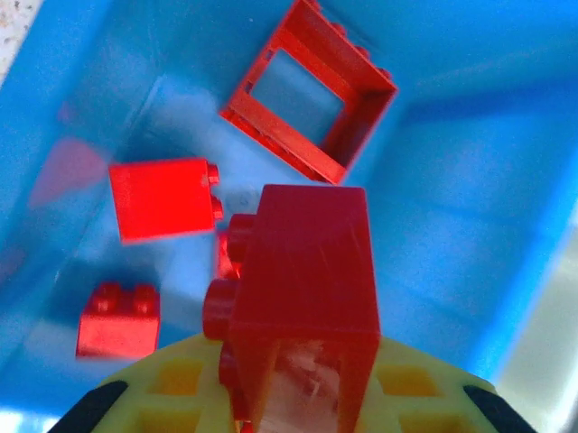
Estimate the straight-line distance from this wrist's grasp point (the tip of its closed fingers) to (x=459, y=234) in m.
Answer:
0.09

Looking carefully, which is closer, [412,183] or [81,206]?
[81,206]

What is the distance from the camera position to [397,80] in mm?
209

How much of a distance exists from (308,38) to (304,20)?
1.2cm

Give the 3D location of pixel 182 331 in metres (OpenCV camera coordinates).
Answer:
(-0.058, 0.064, 0.192)

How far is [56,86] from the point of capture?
72 millimetres

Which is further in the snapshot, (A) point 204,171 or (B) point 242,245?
(A) point 204,171

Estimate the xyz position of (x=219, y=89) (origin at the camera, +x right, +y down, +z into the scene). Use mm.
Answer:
(-36, -64, 178)

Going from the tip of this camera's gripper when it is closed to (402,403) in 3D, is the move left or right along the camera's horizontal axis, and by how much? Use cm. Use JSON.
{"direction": "right", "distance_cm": 1.7}

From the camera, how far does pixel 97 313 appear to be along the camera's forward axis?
147mm

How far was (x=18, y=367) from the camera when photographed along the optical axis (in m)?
0.14

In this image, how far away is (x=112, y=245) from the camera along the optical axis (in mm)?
173

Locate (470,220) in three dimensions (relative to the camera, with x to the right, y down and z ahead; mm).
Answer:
(72, 2, 140)

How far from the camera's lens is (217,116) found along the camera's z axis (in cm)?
18.0

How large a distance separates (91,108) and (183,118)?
81 mm

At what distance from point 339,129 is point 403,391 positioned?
0.16 meters

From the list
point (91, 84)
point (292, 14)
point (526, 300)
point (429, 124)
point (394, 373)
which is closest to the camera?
point (394, 373)

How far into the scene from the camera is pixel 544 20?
135mm

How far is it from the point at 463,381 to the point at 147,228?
126 mm

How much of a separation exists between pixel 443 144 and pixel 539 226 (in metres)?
0.07

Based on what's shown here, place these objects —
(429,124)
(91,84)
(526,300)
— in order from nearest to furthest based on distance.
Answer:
(91,84) → (526,300) → (429,124)

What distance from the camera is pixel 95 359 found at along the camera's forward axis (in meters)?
0.15

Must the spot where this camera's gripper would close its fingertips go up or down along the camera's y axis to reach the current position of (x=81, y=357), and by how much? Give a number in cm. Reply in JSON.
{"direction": "down", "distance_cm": 2.5}

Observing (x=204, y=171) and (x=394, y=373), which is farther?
(x=204, y=171)

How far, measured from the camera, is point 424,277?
146 millimetres

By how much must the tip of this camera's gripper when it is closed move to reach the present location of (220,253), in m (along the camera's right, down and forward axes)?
(-0.037, -0.015, 0.089)

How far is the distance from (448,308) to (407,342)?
21 millimetres
